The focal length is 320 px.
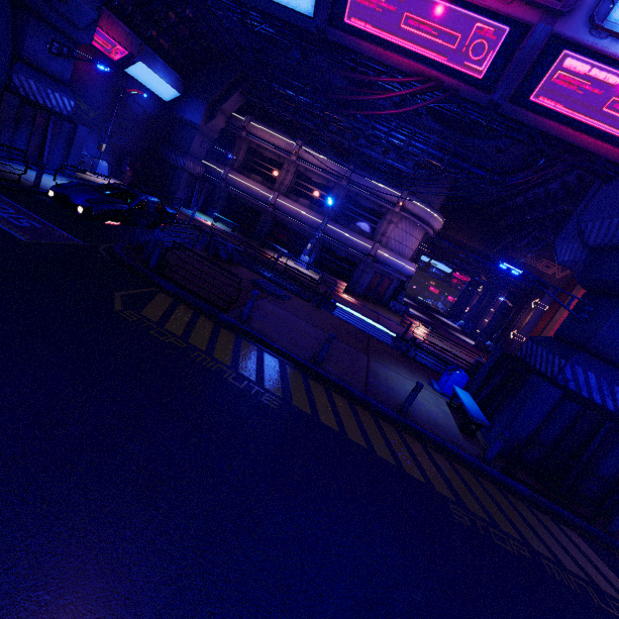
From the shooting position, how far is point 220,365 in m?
7.63

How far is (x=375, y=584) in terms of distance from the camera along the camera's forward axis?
4449 mm

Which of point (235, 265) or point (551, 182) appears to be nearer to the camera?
point (235, 265)

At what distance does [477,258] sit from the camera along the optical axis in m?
37.2

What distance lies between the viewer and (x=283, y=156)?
91.5 feet

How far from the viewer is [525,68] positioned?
7308mm

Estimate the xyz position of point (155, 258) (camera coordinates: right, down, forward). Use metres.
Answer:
(-5.06, -1.69, 10.45)

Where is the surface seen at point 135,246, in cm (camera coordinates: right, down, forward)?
(-635, -229, 1166)

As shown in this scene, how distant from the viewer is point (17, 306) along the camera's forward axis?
6052 mm

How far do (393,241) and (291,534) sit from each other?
2601 cm

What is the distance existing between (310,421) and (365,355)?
631cm

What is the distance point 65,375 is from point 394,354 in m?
13.2

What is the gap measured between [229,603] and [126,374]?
12.9 feet

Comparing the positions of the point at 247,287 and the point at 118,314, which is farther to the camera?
the point at 247,287

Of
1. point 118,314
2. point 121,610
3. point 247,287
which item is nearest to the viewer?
point 121,610

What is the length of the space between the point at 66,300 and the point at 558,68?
39.3ft

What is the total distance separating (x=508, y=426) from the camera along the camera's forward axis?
33.3 ft

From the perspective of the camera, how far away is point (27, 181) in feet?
42.5

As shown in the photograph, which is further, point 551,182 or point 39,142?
point 551,182

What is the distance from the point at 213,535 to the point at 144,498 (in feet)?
3.16

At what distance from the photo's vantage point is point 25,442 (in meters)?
3.89

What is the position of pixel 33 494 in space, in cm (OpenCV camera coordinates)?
(-296, 198, 345)

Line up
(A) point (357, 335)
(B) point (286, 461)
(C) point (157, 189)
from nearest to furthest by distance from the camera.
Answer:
(B) point (286, 461), (A) point (357, 335), (C) point (157, 189)
